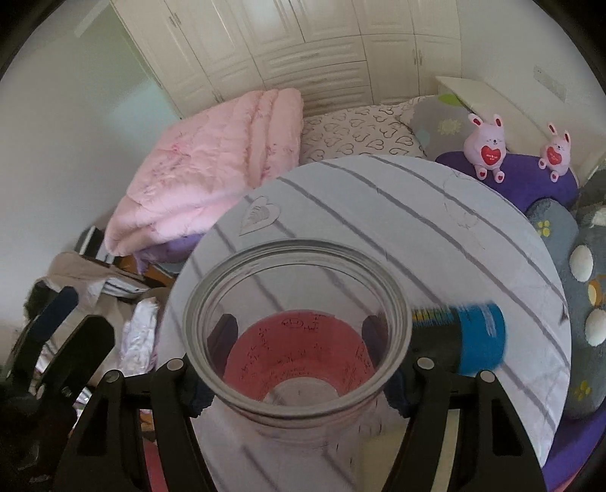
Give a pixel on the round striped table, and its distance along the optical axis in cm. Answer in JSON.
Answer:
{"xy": [436, 235], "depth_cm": 23.9}

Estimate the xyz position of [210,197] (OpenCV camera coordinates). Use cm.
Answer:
(-29.8, -21.3, 73.4)

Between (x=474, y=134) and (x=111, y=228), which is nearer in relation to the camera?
(x=474, y=134)

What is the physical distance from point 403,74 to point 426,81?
19.3cm

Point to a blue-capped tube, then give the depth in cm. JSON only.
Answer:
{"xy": [466, 337], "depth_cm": 13.2}

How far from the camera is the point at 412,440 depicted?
0.134ft

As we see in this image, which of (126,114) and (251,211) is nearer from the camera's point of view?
(251,211)

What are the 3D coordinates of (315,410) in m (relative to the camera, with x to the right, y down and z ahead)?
(0.005, 0.043, 0.057)

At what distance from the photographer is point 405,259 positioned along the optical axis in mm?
239

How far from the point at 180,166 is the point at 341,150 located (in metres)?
0.737

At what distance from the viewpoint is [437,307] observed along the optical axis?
0.203 metres

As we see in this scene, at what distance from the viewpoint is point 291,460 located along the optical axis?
0.549 feet

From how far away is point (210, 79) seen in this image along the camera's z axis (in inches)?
51.76

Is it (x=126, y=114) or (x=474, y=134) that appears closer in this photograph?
(x=474, y=134)

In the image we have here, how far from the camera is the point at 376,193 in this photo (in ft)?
0.964

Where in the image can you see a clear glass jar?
(299, 341)

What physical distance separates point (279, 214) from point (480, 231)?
270mm

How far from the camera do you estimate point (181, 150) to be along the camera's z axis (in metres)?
0.966

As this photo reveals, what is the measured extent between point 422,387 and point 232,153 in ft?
2.993

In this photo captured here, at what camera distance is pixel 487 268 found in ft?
0.655
